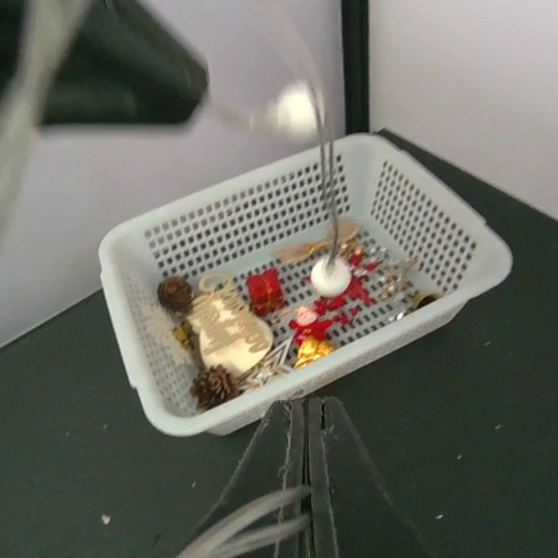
Considering true physical size, which is larger: the cream ornament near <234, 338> or the red foil gift?
cream ornament
With the white bulb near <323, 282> as the goal, is the required motion of the cream ornament to the left or to the right in the image?
right
where is the red foil gift near <262, 287> relative to the cream ornament near <234, 338> in camera left/right, up/down, forward/back terms? Measure in inches. Count right and up and forward as positive.
[+1.1, +2.0, +1.4]
